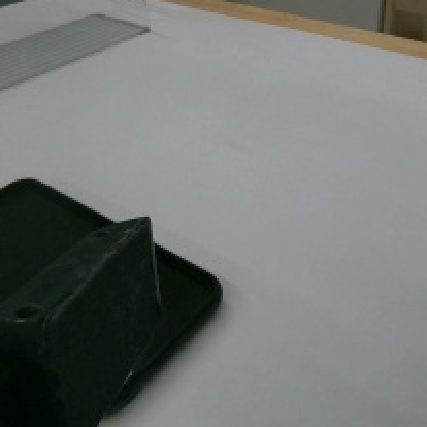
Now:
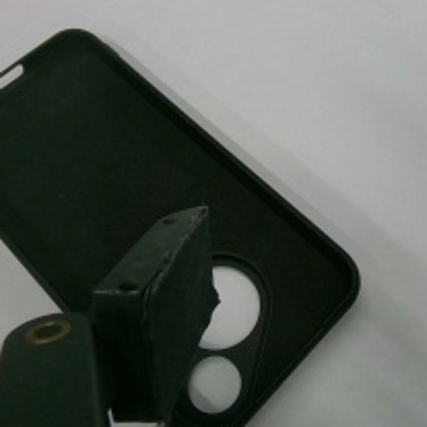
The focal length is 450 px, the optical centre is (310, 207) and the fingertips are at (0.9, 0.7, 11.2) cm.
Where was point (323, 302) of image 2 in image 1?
[193, 311]
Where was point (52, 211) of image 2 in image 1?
out of view
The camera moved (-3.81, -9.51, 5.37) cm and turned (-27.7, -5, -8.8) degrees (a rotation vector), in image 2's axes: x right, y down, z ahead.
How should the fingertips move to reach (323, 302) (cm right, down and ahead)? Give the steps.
Same point in image 1: (193, 311)
Lens distortion: small
Corrected for the turn = (193, 311) rotated by (27.7, 5, 8.8) degrees = (236, 74)
Parallax in y = 74 - 302 = -228 px
Pixels from centre = 74 - 207 = -133 px
Depth = (focal length * move down - pixels from centre * move ahead) / parallax = (450 * (-9.51) - (-133) * 5.37) / (-228) = (-4279.5 - (-714.21)) / (-228) = -3565.29 / (-228) = 15.6 cm
Right of the camera = (x - centre x) * depth / focal length = (323 - 310) * 15.6 / 450 = 0.5 cm
Down from the camera = (y - centre y) * depth / focal length = (302 - 207) * 15.6 / 450 = 3.3 cm
From the fingertips = (right, down, depth) - fingertips = (0.5, 3.3, 15.6) - (0.9, 0.7, 11.2) = (-0.4, 2.6, 4.4) cm
Between the fingers? no
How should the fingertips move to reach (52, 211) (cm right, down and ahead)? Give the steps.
Same point in image 1: out of view, so can't triangulate
Estimated depth: about 16.8 cm
Right of the camera = (x - centre x) * depth / focal length = (52 - 310) * 16.8 / 450 = -9.6 cm
Down from the camera = (y - centre y) * depth / focal length = (211 - 207) * 16.8 / 450 = 0.1 cm
From the fingertips = (right, down, depth) - fingertips = (-9.6, 0.1, 16.8) - (0.9, 0.7, 11.2) = (-10.5, -0.6, 5.6) cm
Between the fingers? no
